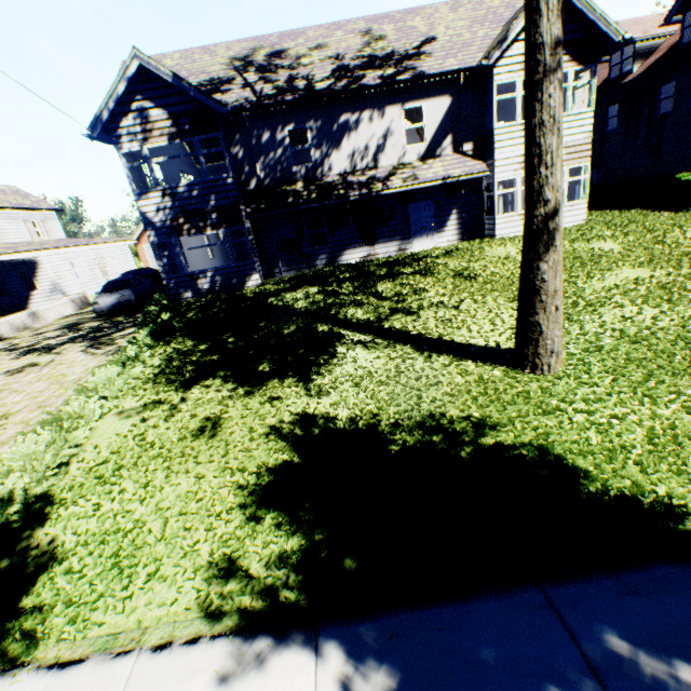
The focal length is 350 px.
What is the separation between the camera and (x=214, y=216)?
576 inches

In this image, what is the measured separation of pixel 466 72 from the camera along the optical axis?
14.1 m

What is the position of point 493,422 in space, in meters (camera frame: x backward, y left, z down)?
(-5.46, -2.34, 1.22)

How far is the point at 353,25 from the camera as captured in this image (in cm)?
1723

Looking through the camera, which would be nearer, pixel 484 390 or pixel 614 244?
pixel 484 390

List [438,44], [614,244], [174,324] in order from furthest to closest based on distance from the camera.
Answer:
[438,44] → [614,244] → [174,324]

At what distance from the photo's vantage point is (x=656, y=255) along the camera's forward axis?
34.8 feet

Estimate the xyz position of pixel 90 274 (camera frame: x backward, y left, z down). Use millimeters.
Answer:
(-25781, 19054, -5277)

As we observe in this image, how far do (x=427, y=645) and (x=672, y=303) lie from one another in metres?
9.12

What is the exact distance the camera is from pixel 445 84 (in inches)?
571

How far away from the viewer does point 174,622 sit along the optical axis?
11.9ft

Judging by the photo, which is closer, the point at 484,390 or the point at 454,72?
the point at 484,390

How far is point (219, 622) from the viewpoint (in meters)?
3.54

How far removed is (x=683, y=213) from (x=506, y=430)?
1723 centimetres

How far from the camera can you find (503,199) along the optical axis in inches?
610

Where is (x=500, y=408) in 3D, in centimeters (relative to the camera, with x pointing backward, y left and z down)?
(-580, -260, 106)

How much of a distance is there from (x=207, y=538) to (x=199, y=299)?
40.1ft

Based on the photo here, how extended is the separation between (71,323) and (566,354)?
21.3m

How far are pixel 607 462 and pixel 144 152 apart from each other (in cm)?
1723

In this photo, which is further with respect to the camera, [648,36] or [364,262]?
[648,36]

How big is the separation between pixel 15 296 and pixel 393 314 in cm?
2637

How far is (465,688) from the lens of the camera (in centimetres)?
276

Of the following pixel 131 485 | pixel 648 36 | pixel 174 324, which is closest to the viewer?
pixel 131 485
